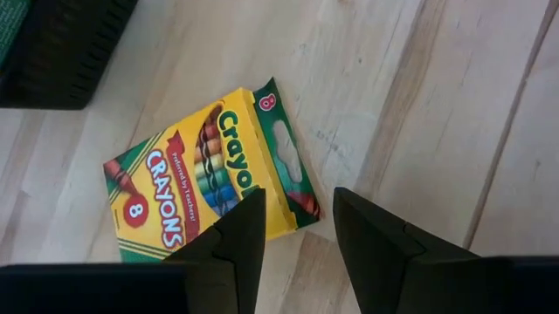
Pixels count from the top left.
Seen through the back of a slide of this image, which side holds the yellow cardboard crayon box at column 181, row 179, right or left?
Right.

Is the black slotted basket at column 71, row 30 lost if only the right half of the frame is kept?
Yes.

